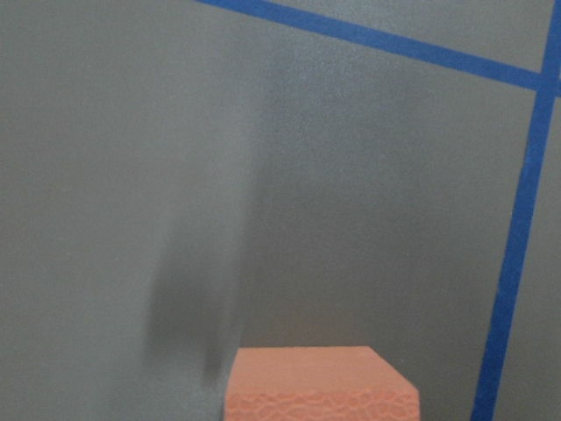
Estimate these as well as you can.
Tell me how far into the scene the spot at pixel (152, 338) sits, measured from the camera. Roughly 186 mm from the viewpoint.
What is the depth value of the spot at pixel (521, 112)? Close to 203 mm.
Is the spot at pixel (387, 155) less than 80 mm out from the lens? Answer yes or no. No
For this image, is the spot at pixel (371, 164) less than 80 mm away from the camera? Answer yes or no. No
